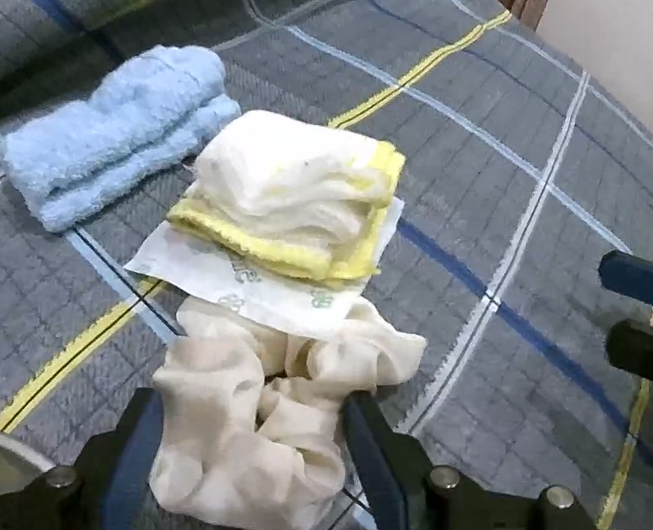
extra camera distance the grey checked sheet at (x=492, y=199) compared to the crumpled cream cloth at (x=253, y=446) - 0.10 metres
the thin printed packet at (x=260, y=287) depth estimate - 0.13 metres
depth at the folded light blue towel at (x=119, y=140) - 0.15 metres
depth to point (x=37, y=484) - 0.06 metres
